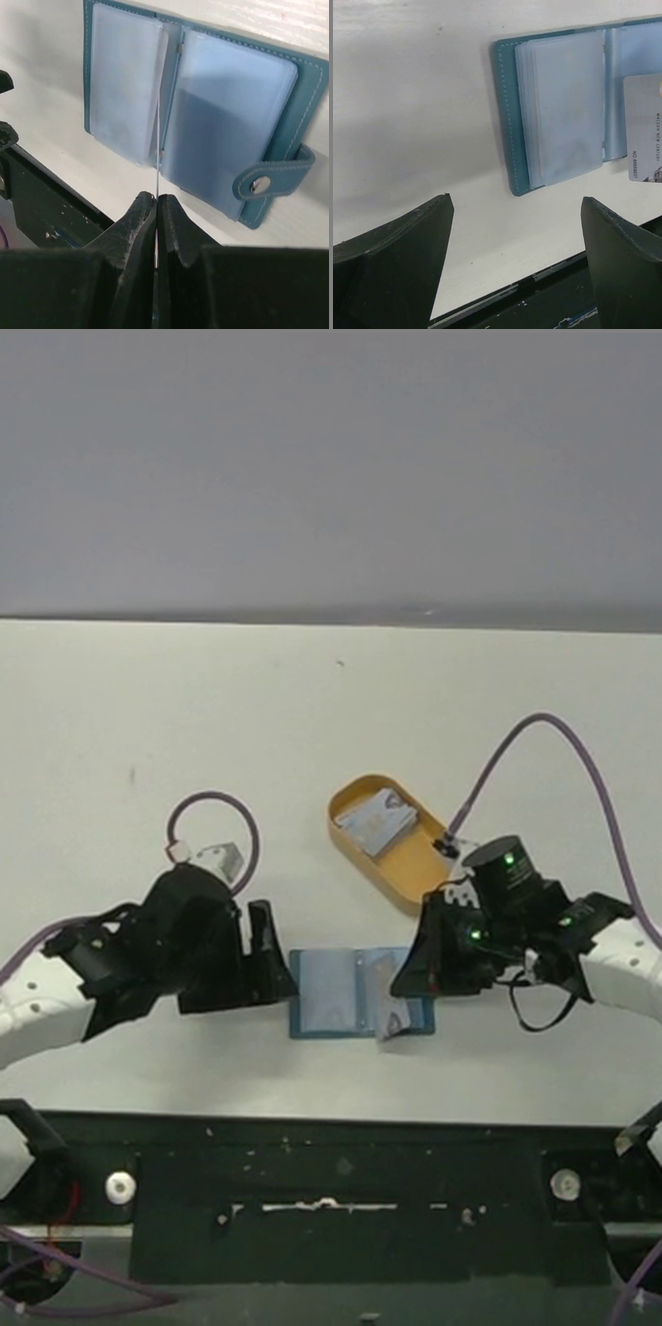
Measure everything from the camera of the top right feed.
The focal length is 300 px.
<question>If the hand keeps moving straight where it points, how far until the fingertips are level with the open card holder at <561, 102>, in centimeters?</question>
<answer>~7.4 cm</answer>
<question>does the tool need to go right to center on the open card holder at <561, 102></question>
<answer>yes</answer>
